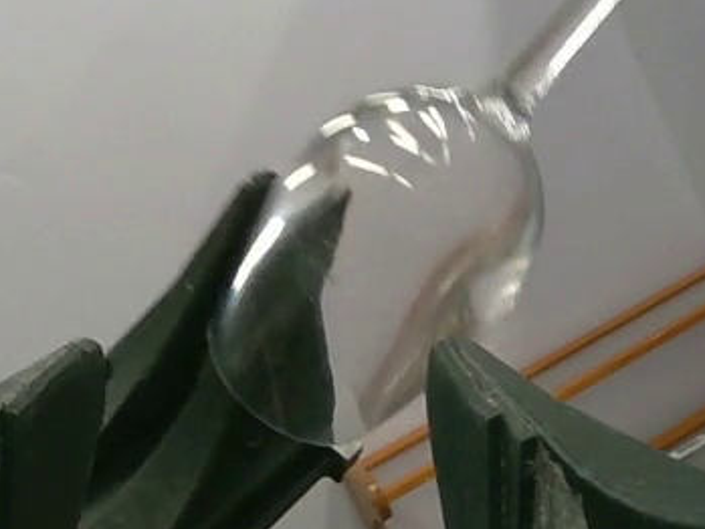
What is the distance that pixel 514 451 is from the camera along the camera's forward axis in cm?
9.5

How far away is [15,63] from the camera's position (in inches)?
26.16

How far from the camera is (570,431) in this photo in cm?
9.8

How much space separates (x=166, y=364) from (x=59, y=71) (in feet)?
1.743

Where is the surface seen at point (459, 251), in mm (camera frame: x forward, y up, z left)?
(193, 3, -25)

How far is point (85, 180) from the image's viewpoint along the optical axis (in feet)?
2.233

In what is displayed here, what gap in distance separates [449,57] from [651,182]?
0.844 ft

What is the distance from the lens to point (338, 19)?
0.748 metres

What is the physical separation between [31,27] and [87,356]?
0.623 meters

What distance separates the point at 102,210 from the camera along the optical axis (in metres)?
0.684

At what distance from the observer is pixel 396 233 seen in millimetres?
194

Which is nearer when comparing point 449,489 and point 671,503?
point 671,503

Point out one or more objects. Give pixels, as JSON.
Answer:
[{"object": "glass", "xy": [413, 206]}]

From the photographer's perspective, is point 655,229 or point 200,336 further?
point 655,229

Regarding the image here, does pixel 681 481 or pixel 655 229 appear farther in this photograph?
pixel 655 229

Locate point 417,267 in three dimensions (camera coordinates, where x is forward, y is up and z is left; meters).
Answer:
(0.195, -0.001, -0.015)

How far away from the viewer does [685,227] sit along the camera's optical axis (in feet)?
2.829

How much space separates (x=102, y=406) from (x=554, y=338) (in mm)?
716
